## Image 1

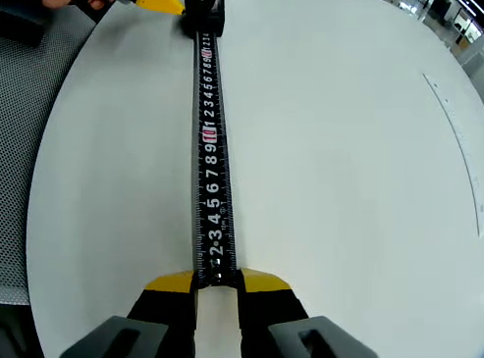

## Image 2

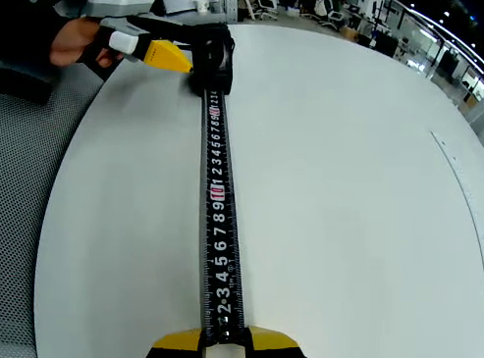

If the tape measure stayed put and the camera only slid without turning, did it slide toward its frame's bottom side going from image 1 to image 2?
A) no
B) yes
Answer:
A
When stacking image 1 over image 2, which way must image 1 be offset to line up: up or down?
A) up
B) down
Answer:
B
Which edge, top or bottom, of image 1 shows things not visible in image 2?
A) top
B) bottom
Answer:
B
